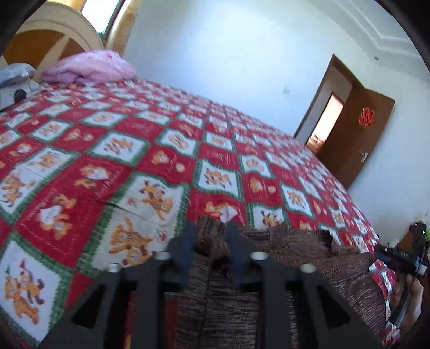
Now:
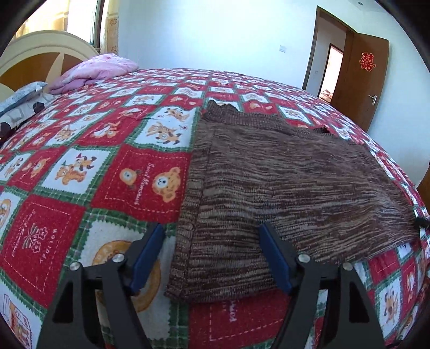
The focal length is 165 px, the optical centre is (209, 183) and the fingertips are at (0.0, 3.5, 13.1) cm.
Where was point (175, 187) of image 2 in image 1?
out of view
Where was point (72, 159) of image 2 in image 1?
[16, 266]
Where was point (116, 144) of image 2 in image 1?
[66, 264]
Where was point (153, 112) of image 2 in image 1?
[123, 186]
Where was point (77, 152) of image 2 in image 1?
[21, 254]
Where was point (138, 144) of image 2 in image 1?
[97, 273]
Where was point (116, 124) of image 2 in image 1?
[69, 204]
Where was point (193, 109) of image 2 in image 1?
[179, 187]
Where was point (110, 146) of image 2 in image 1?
[59, 263]
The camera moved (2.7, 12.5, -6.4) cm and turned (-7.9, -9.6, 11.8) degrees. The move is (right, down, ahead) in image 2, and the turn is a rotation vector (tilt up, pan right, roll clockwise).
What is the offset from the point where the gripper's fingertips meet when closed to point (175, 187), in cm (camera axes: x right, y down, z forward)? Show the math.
Same point in image 1: out of view, so can't triangulate
Estimated depth: about 14.4 cm
Right of the camera = (x - centre x) * depth / focal length = (175 - 209) * 14.4 / 165 = -3.0 cm
Down from the camera = (y - centre y) * depth / focal length = (187 - 183) * 14.4 / 165 = 0.3 cm
From the fingertips = (right, down, depth) - fingertips = (-3.0, 0.3, 14.4) - (0.0, 3.5, 13.1) = (-3.0, -3.2, 1.3) cm
Between the fingers? no
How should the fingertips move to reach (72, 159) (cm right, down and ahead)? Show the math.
Same point in image 1: (16, 266)
Lens distortion: too large to triangulate
Estimated depth: about 14.6 cm
Right of the camera: about -16.7 cm
Down from the camera: about -2.9 cm
From the fingertips = (right, down, depth) - fingertips = (-16.7, -2.9, 14.6) - (0.0, 3.5, 13.1) = (-16.7, -6.4, 1.5) cm
Between the fingers? no
